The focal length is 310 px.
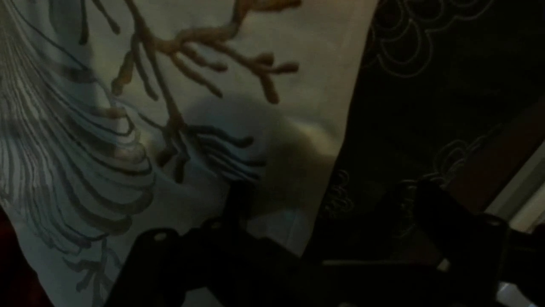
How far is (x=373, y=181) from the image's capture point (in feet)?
0.508

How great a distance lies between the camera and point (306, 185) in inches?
5.78

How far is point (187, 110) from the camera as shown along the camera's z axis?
15.3 centimetres

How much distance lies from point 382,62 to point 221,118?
0.077 meters

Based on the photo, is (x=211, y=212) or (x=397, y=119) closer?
(x=397, y=119)

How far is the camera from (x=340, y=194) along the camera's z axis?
159mm

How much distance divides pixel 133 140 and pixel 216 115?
0.191 ft

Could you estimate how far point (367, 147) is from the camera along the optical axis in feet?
0.492

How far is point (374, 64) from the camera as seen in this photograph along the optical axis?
136 millimetres

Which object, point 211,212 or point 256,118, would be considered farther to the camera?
point 211,212

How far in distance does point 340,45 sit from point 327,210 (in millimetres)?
82

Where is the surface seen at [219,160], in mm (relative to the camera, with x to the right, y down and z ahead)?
(-28, 2, 157)

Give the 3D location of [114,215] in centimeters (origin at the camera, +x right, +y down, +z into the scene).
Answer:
(-10.1, 3.8, 19.7)

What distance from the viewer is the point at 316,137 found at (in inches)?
5.47

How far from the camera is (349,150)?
15.2cm

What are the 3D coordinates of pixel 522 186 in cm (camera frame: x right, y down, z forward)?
(39.9, 5.0, 50.5)

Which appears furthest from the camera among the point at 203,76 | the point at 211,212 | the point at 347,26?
the point at 211,212

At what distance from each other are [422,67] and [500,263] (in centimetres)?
8.2

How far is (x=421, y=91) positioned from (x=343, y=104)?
3.5 cm

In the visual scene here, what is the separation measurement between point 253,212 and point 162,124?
6.5 cm

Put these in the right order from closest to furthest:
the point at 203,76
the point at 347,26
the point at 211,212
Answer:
the point at 347,26
the point at 203,76
the point at 211,212

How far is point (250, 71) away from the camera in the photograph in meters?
0.137
